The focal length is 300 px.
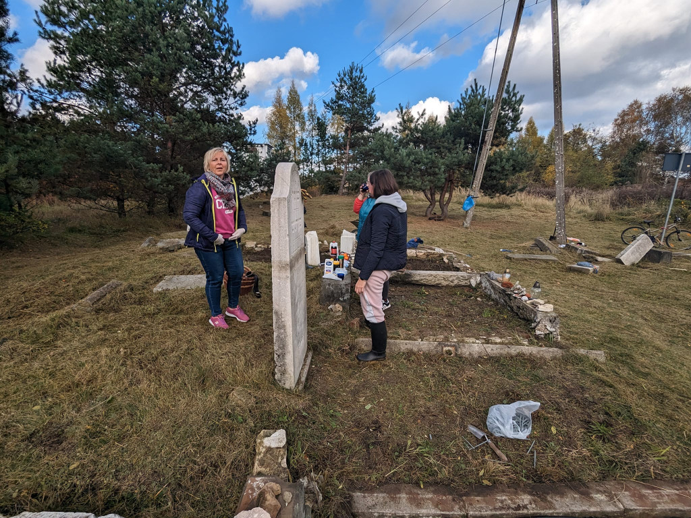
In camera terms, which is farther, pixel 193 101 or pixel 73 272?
pixel 193 101

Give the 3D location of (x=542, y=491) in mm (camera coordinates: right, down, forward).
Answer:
(1232, 1451, 1894)

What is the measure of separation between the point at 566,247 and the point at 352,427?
30.3 ft

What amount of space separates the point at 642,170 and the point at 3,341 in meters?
34.5

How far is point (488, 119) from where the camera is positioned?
41.3 ft

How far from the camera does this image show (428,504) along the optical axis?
5.92 feet

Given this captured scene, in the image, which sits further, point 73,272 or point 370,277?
point 73,272

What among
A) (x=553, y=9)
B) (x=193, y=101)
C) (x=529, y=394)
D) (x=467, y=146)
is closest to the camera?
(x=529, y=394)

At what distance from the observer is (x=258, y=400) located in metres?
2.44

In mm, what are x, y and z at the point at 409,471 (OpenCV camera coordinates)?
(430, 1421, 2025)

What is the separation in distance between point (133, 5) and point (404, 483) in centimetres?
1217

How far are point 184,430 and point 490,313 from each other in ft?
12.9

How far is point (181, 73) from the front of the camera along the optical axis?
30.7 feet

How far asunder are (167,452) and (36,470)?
27.1 inches

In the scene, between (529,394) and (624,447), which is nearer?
(624,447)

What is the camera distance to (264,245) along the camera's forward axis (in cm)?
802

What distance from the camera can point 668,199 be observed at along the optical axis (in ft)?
49.5

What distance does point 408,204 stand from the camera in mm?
19359

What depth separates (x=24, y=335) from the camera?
3254 millimetres

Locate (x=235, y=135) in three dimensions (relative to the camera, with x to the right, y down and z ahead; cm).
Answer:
(-382, -426, 1050)

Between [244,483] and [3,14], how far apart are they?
9.93 m

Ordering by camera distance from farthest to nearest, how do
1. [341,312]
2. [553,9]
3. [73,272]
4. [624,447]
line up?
[553,9]
[73,272]
[341,312]
[624,447]

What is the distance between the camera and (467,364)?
10.4ft
